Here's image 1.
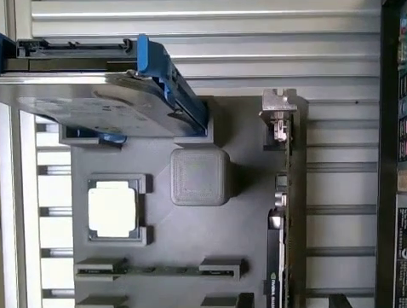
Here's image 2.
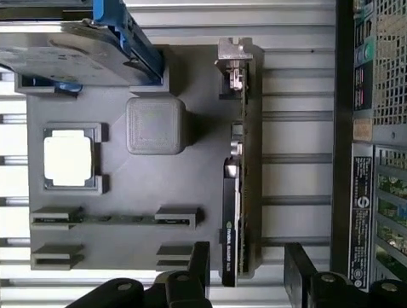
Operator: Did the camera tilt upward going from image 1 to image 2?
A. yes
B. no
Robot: B
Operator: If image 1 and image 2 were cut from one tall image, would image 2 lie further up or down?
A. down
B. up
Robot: A
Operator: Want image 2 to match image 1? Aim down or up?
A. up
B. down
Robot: A
